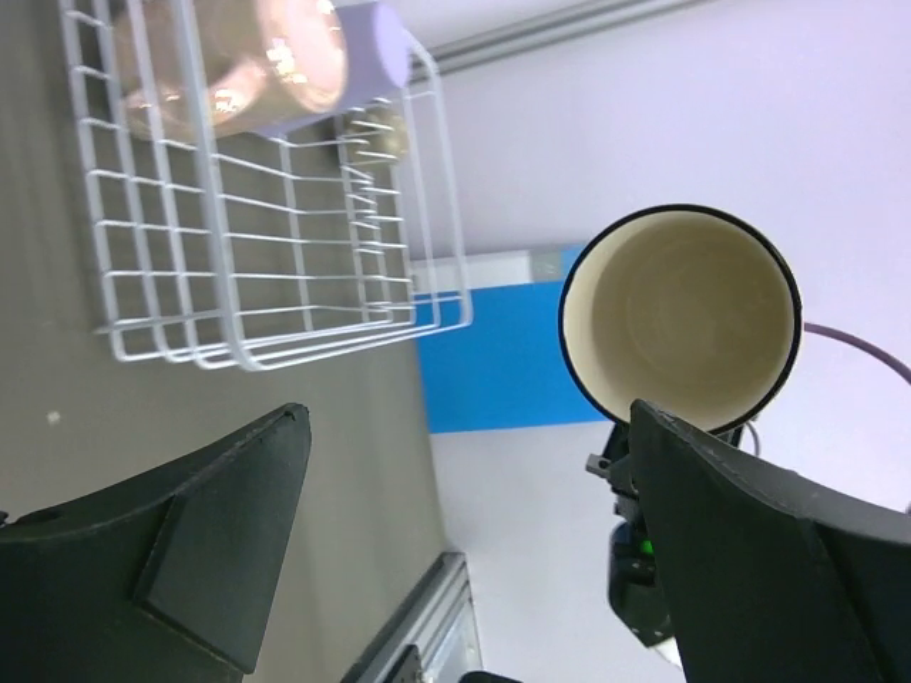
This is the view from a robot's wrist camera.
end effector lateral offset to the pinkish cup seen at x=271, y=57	Left by 11.1 cm
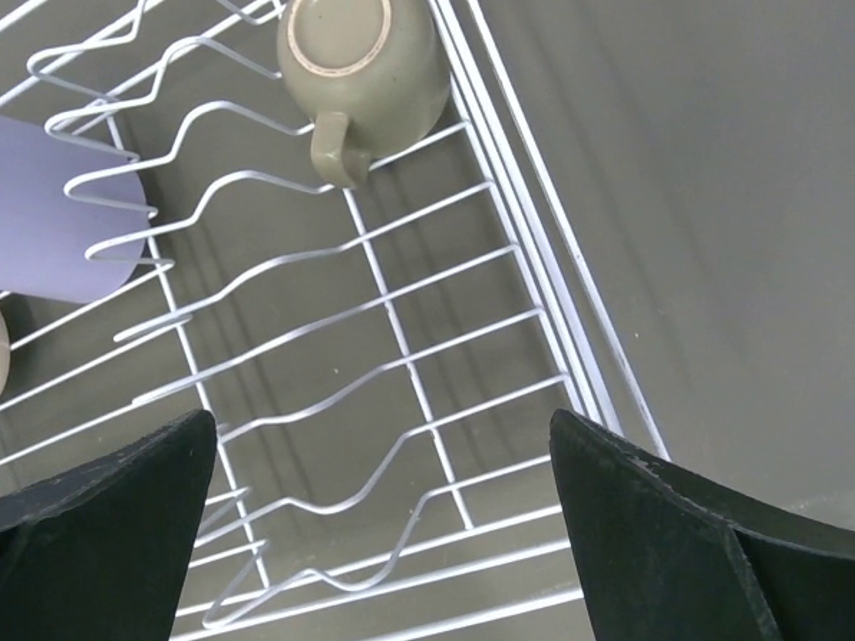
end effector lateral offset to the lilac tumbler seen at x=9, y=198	Left by 15.4 cm
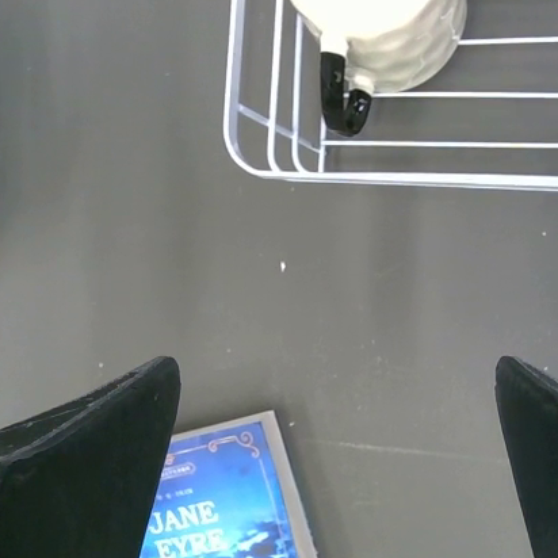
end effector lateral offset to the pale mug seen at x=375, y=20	Right by 1.6 cm
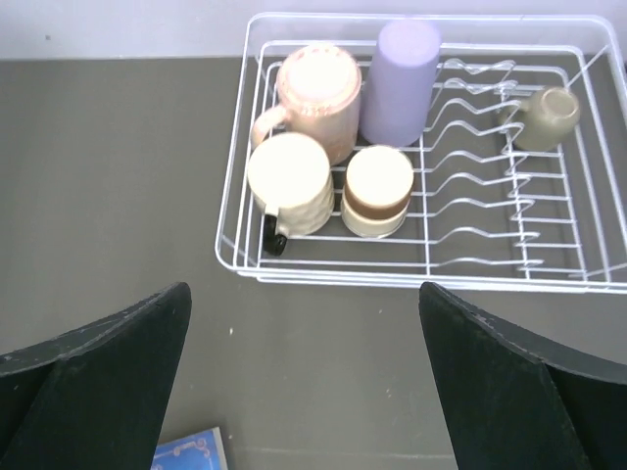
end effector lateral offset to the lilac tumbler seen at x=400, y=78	Right by 9.0 cm
